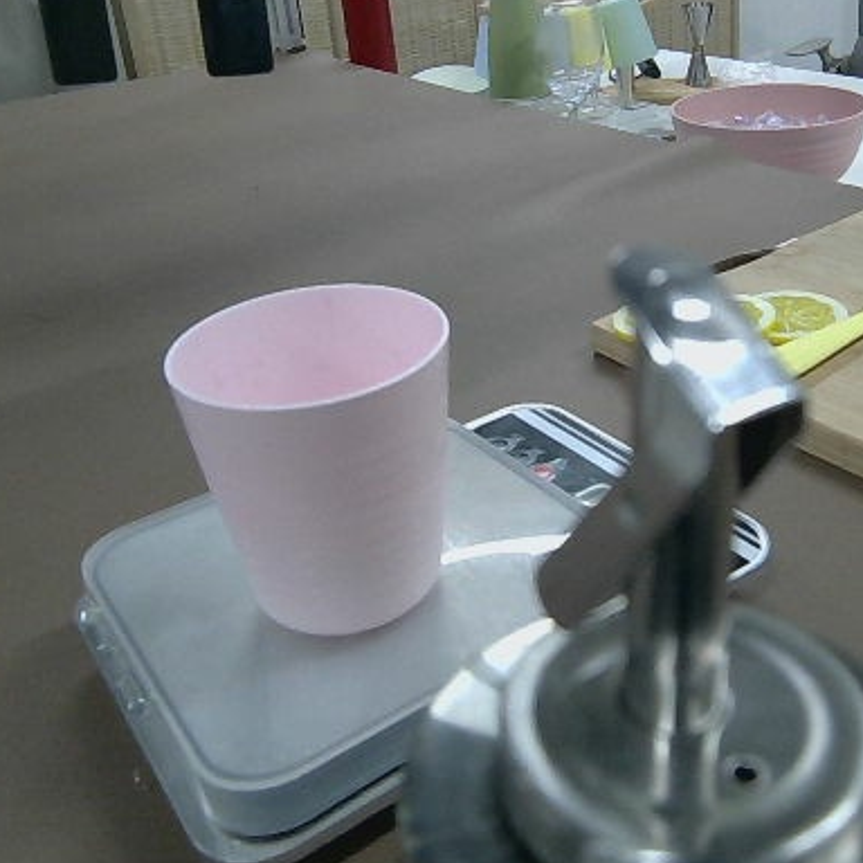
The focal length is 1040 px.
Should someone behind the camera, looking the same way, grab the silver pourer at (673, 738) with their right or left hand if they want to reach across their body?
=> left
Would the silver pourer need a longer hook than the cup to pull it in to the camera?
=> no
If a wiper moved leftward across the whole photo, which would it pass later, the silver pourer or the cup?
=> the cup
